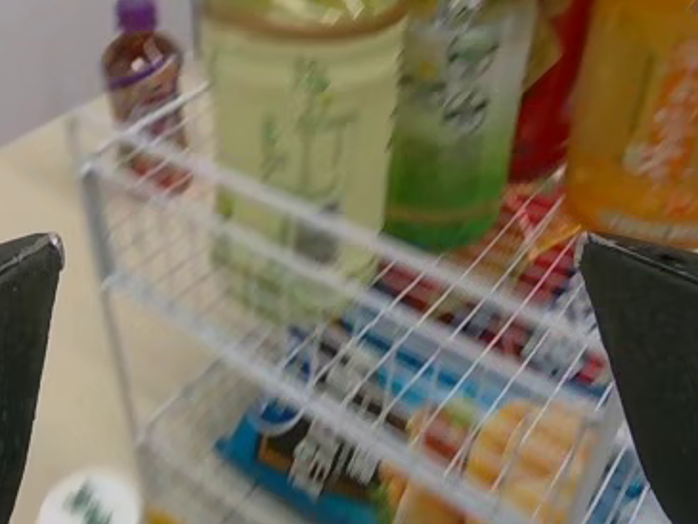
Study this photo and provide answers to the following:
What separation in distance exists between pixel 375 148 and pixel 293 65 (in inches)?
1.50

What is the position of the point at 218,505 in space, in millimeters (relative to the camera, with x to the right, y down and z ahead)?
(-63, 116, 367)

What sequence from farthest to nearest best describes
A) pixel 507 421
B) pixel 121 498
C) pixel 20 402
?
pixel 507 421, pixel 121 498, pixel 20 402

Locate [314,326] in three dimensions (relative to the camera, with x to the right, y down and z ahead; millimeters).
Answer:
(-13, 22, 268)

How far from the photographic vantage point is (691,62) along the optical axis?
25.4cm

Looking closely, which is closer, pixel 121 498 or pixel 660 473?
pixel 660 473

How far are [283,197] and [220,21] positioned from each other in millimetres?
54

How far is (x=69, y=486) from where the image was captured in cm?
21.3

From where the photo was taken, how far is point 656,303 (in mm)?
89

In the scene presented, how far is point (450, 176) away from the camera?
0.901 ft

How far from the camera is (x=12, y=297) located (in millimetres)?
80

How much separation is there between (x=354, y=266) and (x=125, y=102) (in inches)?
12.98

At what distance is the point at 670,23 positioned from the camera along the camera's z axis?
25.1cm

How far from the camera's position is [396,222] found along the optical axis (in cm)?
29.2

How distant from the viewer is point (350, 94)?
0.693 ft

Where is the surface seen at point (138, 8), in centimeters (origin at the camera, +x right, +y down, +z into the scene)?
(-14.4, -17.3, 49.3)

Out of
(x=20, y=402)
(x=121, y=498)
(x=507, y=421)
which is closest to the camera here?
(x=20, y=402)

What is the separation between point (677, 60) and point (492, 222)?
0.086m

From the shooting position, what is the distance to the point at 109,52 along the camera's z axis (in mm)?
505

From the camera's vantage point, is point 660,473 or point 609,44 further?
point 609,44

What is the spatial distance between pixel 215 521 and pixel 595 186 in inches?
8.94

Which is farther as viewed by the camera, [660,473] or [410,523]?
[410,523]

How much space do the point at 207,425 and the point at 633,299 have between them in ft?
1.112
